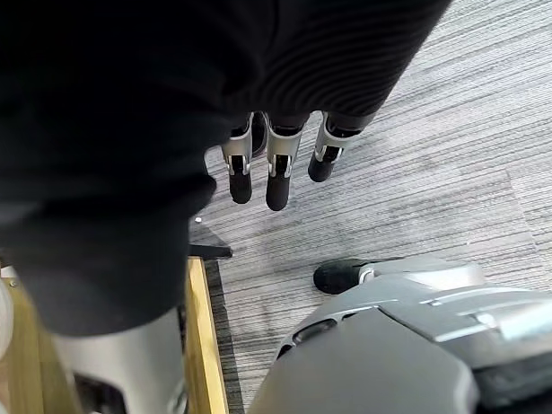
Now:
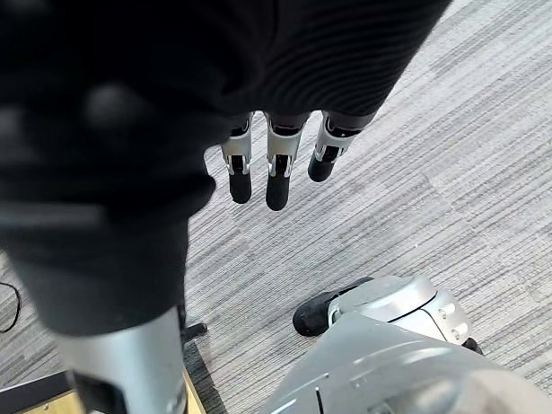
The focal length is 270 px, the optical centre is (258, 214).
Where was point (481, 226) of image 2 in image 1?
[545, 245]
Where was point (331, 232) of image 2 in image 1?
[384, 203]
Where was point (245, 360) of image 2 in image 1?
[258, 293]
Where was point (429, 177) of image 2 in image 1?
[512, 177]
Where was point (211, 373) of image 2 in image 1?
[225, 293]
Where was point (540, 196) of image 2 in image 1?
out of view
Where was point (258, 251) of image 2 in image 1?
[302, 199]
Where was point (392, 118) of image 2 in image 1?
[498, 101]
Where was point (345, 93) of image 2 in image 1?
on the gripper
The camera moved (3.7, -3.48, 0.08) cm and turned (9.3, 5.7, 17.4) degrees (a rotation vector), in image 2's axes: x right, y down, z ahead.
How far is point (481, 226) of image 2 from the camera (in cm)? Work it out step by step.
In image 1: (545, 245)
Lens distortion: too large to triangulate
Estimated depth ≈ 46.7 cm
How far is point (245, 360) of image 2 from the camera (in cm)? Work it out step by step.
In image 1: (258, 293)
Lens distortion: small
Corrected for the turn = (258, 293) rotated by (-9.3, -5.7, -17.4) degrees = (263, 343)
Parallax in x = 263 - 245 = 18 px
Pixels from centre = 263 - 258 = 5 px
Depth = (focal length · move right - pixels from centre · move ahead) / parallax = (270 · 3.7 - 5 · 0.08) / 18 = (999 - 0.4) / 18 = 998.6 / 18 = 55.5 cm
